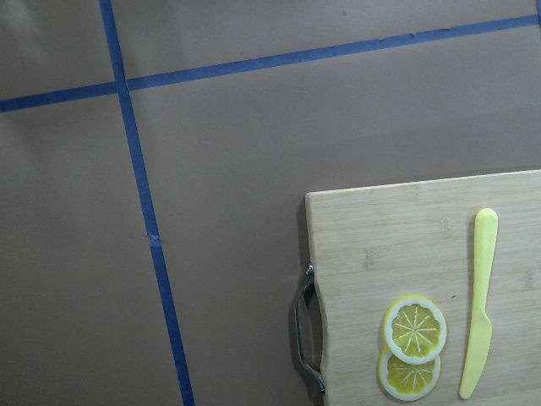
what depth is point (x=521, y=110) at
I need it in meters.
0.380 meters
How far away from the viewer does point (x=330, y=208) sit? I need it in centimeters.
34.9 centimeters
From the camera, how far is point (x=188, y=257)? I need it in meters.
0.352 meters
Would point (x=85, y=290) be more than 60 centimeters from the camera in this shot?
no
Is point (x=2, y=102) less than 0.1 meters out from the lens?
no
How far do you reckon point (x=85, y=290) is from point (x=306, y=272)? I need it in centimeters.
19.4 centimeters
